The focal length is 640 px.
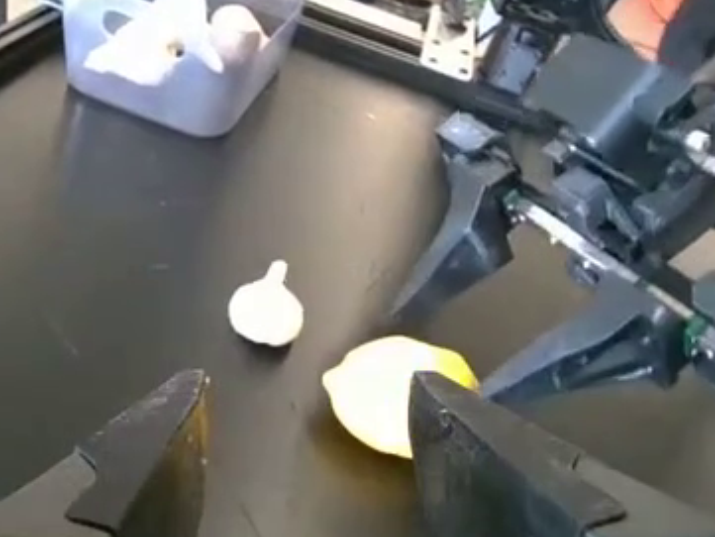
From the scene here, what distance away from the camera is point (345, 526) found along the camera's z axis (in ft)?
0.828

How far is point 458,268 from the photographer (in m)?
0.322

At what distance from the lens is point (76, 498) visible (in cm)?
5.9

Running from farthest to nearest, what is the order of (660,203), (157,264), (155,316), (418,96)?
(418,96) → (157,264) → (155,316) → (660,203)

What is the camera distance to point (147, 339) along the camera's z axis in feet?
0.942

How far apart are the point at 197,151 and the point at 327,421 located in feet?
0.716

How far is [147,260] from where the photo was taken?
1.070 feet

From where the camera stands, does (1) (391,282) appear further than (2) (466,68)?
No

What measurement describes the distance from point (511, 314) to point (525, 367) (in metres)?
0.131

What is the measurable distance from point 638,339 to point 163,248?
0.747ft

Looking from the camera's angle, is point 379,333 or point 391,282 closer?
point 379,333

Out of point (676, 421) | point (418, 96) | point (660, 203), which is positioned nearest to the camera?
point (660, 203)

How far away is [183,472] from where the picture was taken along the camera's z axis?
7.8 centimetres

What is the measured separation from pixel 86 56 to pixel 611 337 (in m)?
0.353

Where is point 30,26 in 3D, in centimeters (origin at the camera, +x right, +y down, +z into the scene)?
(-24.0, -17.8, 44.5)

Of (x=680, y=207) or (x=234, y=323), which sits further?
(x=234, y=323)

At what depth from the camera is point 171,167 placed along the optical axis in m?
0.397

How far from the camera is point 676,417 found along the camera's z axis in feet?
1.228

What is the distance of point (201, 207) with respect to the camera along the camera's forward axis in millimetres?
377

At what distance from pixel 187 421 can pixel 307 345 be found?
241mm

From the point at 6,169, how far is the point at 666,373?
0.340 metres

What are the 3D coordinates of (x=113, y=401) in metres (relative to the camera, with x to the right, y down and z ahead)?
(-0.102, 0.056, 0.256)

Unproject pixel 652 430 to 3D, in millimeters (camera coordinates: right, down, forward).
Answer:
(152, 86, 359)
